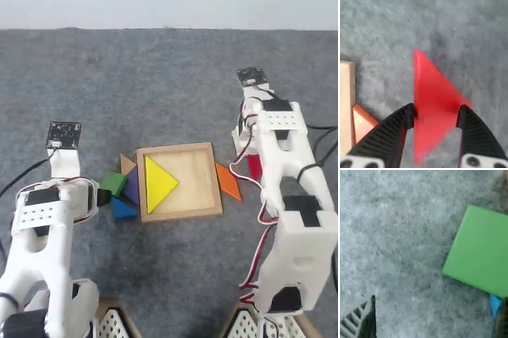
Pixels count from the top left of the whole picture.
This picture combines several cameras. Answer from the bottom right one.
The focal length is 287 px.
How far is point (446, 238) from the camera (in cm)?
14.2
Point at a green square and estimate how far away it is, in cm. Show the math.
Pixel: (494, 252)
Edge pixels: (477, 287), (507, 214)
Apparent size = √((507 − 477)² + (287 − 214)²) = 79 px
Physical size ≈ 3.4 cm
Depth = focal length × physical size ÷ apparent size = 287 × 3.4 ÷ 79 = 12.4 cm
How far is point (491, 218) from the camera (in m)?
0.126
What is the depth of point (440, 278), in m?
0.143
